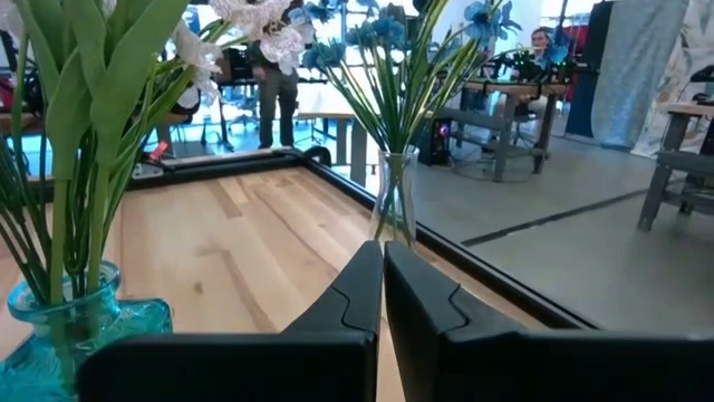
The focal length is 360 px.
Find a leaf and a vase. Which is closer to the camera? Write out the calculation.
Leaf: pixel (68, 123), depth ≈ 16.2 cm
Vase: pixel (393, 222), depth ≈ 41.9 cm
Depths: 16.2 < 41.9
Closer to the camera: leaf
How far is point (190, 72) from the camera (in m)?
0.179
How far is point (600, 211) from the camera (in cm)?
265.9
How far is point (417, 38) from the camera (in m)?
0.350
